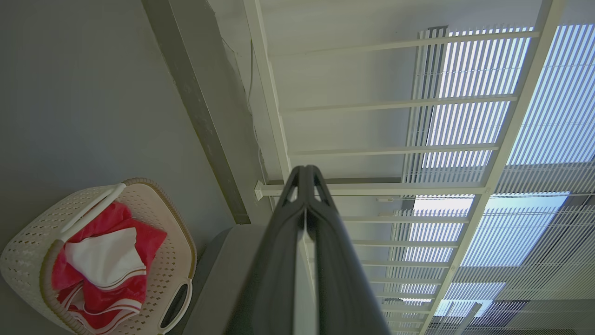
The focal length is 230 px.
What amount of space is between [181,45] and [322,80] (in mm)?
516

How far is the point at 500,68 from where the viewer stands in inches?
29.01

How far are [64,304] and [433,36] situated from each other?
114.2cm

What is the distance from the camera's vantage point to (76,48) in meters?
0.408

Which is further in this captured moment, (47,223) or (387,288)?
(387,288)

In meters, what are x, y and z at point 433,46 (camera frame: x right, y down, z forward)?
(0.459, -0.383, 0.751)

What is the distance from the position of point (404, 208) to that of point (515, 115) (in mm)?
583

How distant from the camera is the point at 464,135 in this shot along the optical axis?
0.857m

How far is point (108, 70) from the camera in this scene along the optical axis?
1.549 feet

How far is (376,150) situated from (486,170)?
45.7 centimetres

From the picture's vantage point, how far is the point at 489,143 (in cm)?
83.6

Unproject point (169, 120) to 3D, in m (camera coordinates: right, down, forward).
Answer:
(-0.362, -0.114, 0.647)

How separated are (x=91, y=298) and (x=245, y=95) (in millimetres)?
836

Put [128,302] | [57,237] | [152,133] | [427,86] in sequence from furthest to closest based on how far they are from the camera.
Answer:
1. [427,86]
2. [152,133]
3. [128,302]
4. [57,237]

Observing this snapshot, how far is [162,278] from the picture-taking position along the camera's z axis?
49.2cm

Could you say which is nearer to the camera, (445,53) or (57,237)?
(57,237)

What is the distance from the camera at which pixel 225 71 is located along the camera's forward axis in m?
0.834

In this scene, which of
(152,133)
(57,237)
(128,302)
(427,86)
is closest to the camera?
(57,237)

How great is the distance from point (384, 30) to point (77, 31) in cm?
83.1

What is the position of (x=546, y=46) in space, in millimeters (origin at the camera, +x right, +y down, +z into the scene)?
(727, -332, 614)

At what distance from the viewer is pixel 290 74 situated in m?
0.910

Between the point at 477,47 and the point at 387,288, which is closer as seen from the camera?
the point at 477,47

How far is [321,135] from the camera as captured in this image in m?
1.002
